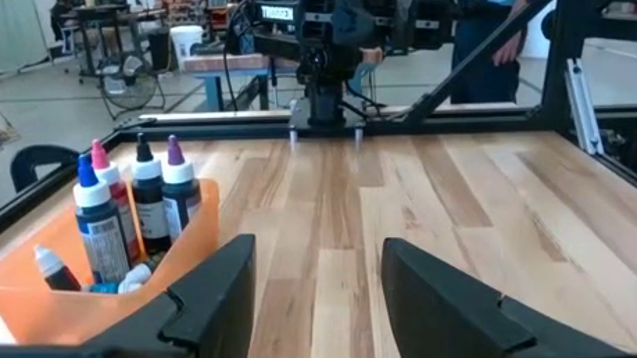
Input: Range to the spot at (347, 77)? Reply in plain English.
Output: In camera coordinates, the spot at (347, 77) has a depth of 29.1in.
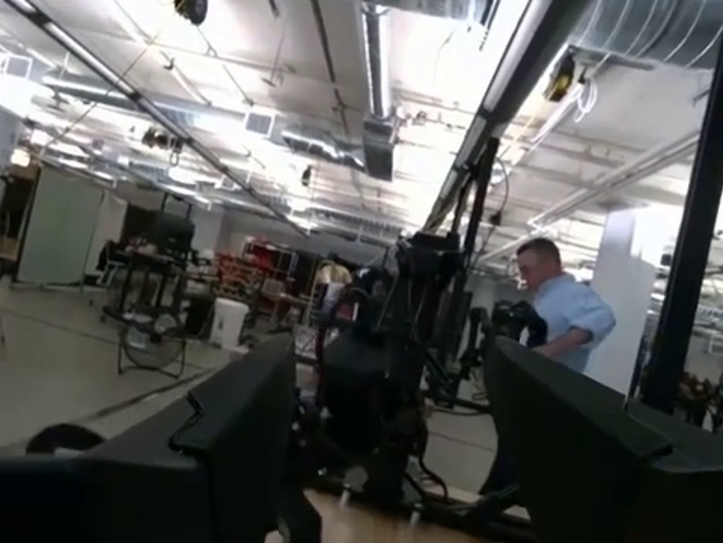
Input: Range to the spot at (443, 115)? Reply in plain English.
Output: In camera coordinates, the spot at (443, 115) has a depth of 156.0in.
